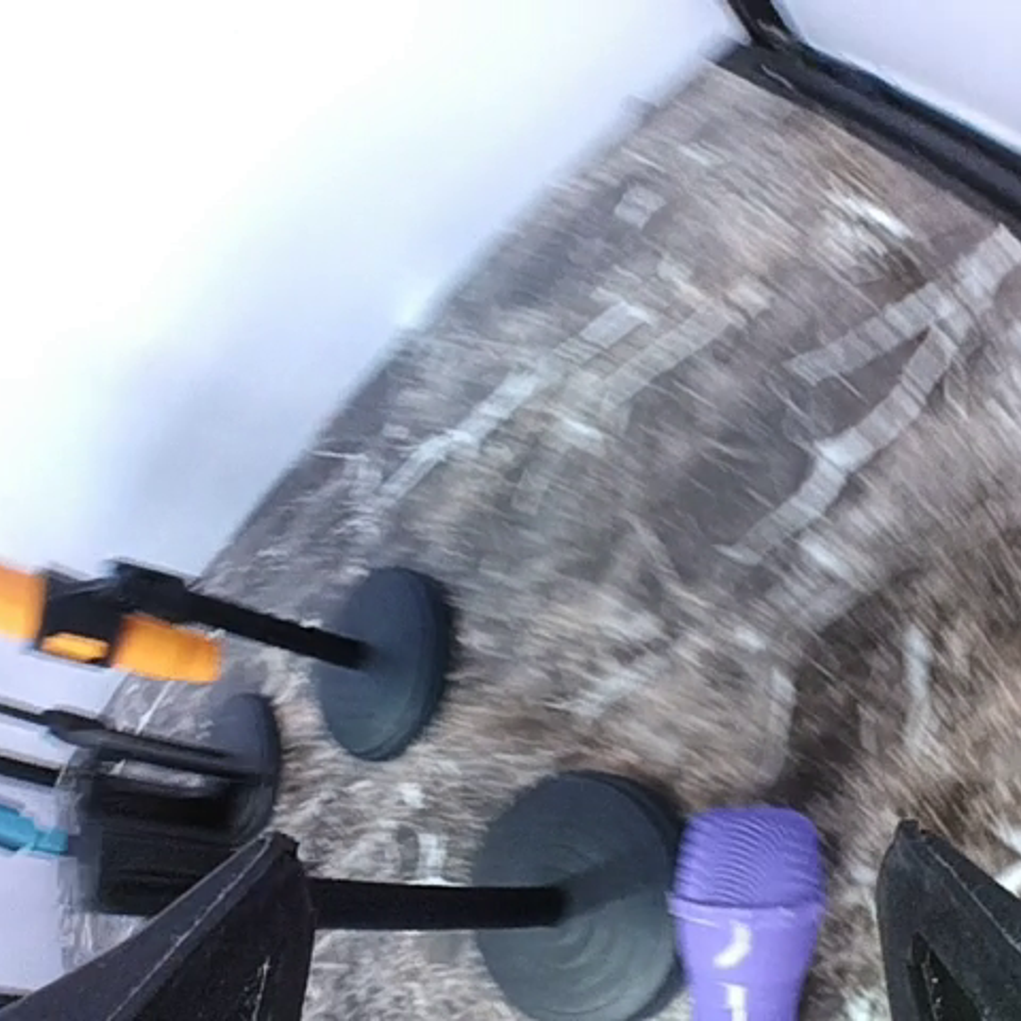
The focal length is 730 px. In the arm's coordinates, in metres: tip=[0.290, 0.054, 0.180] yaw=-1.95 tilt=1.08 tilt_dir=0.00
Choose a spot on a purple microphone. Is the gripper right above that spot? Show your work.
Purple microphone: pixel (747, 902)
Spot straight below the gripper: (882, 865)
Offset right in the image ≈ -0.031 m
Offset up in the image ≈ -0.007 m
Image right, in the arm's axes = (cos(yaw), sin(yaw)) = (cos(-1.95), sin(-1.95)) = (-0.370, -0.929)
Image up, in the arm's axes = (-sin(yaw), cos(yaw)) = (0.929, -0.370)
Move = offset right × image right + offset up × image up = -0.031 × (-0.370, -0.929) + (-0.007) × (0.929, -0.370) = (0.005, 0.031) m
New position = tip + move = (0.290, 0.054) + (0.005, 0.031) = (0.295, 0.085) m
Distance to move = √(0.005² + 0.031²) = 0.031 m
Lined up (within 0.02 m)? 0.031 ≥ 0.02, so no
